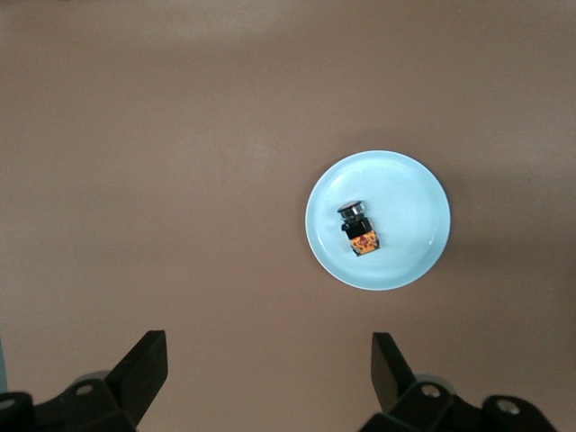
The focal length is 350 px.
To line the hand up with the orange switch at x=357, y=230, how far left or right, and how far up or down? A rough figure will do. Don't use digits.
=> right ten centimetres / up two centimetres
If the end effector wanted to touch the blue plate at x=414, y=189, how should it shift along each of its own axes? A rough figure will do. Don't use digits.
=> right seventeen centimetres / up eight centimetres / forward thirty centimetres
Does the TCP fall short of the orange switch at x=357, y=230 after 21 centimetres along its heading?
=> yes
